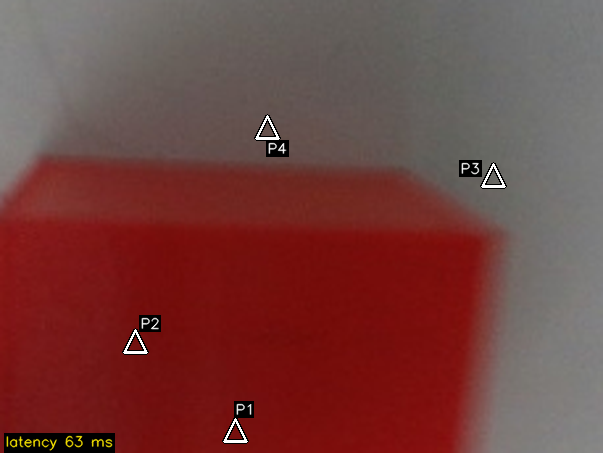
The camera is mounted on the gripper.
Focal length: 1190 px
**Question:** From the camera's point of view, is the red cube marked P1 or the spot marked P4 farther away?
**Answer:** spot marked P4

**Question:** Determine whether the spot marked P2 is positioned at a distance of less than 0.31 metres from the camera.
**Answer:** yes

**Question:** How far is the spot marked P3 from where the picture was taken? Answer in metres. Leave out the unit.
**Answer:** 0.17

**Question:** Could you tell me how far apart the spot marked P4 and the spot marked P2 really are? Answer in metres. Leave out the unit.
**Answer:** 0.05

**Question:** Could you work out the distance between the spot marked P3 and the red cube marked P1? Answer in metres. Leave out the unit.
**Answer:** 0.06

